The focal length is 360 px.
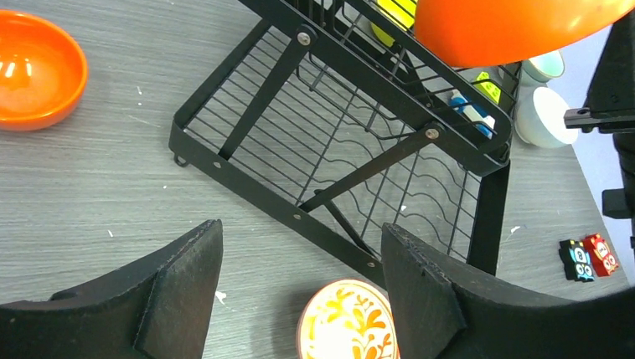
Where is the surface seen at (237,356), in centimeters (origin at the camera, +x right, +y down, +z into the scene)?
(-7.9, 17.4, 34.8)

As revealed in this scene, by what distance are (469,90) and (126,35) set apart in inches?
15.73

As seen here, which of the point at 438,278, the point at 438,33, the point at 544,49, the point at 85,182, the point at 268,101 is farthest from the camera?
the point at 85,182

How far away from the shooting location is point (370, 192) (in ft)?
1.558

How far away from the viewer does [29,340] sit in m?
0.047

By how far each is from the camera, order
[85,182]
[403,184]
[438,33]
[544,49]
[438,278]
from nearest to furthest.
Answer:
[438,278]
[544,49]
[438,33]
[85,182]
[403,184]

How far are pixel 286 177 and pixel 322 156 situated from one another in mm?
59

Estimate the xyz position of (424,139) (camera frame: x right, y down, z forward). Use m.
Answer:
(0.067, -0.025, 0.231)

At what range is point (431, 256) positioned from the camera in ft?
0.341

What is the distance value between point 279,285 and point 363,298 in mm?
93

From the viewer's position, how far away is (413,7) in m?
0.647

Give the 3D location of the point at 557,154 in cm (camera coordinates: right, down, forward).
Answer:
(49.7, -5.2, 76.2)

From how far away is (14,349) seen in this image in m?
0.046

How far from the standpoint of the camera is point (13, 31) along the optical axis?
1.054 feet

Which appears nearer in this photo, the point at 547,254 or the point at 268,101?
the point at 268,101

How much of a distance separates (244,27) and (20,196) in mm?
342

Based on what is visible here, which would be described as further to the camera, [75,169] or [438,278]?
[75,169]

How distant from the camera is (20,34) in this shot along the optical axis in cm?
32.5

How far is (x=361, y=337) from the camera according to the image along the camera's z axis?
0.391 meters

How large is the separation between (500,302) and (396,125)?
0.497m

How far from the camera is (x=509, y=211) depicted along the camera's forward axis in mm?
621

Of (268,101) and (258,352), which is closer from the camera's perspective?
(268,101)

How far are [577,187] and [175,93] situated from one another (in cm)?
77.9
